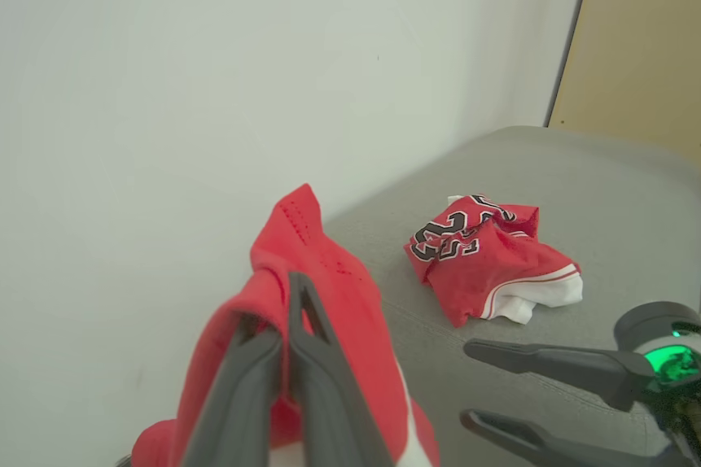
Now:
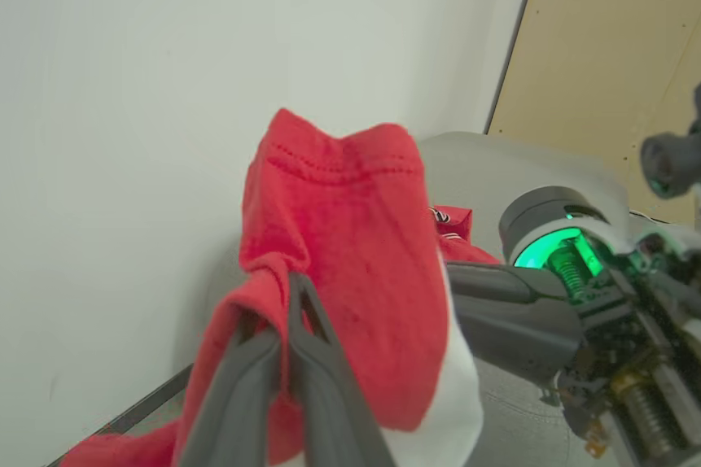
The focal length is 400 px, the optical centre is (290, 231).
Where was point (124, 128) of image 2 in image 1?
[199, 143]
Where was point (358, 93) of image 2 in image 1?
[413, 94]
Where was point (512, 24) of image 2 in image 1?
[571, 10]
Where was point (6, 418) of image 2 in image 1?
[100, 409]
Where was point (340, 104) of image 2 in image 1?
[395, 107]
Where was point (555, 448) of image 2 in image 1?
[633, 446]
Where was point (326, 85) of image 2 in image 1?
[382, 90]
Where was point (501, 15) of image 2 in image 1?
[559, 3]
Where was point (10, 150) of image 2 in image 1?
[105, 168]
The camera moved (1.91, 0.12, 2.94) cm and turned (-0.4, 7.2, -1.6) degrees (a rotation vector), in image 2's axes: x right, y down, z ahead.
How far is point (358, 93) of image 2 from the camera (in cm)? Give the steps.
Match in image 1: (413, 94)
Lens distortion: small
With the camera's turn undone = (413, 94) rotated by (0.4, -7.2, 1.6) degrees = (364, 98)
Shift in x = 364 - 358 = 6 px, too small to triangulate
Estimated depth ≈ 89.2 cm
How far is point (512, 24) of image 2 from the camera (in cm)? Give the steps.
Match in image 1: (571, 10)
Lens distortion: too large to triangulate
Estimated depth ≈ 164.4 cm
